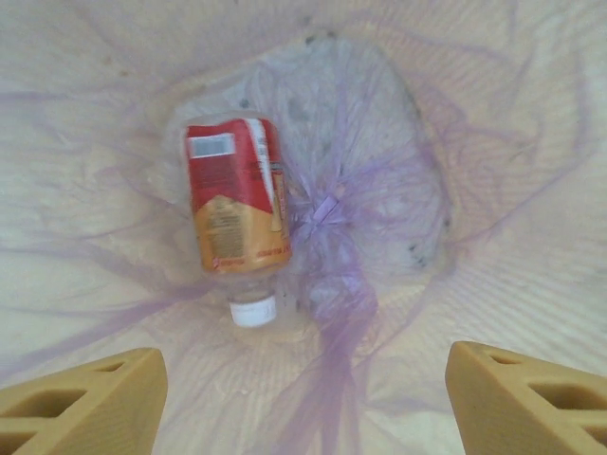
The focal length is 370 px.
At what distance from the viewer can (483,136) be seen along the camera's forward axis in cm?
27.7

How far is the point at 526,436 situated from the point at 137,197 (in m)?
0.284

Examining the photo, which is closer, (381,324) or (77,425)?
(77,425)

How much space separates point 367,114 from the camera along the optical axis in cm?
27.2

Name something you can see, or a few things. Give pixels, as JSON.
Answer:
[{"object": "red-labelled bottle", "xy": [235, 194]}]

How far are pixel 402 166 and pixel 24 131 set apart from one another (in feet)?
0.950

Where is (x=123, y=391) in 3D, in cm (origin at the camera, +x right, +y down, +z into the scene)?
(-3.6, 3.4, 7.4)

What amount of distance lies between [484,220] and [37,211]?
34.4 centimetres

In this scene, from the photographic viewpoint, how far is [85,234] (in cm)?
28.5

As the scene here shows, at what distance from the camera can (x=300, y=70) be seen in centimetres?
27.7

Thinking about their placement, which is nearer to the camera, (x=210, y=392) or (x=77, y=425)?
(x=77, y=425)

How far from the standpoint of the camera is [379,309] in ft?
0.959

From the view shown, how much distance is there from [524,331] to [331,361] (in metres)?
0.147

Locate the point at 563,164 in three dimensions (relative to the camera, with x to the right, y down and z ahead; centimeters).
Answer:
(20.0, -4.6, 27.6)

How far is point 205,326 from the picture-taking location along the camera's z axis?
292mm

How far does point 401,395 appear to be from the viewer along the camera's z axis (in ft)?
0.964

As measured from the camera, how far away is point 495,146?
0.909ft
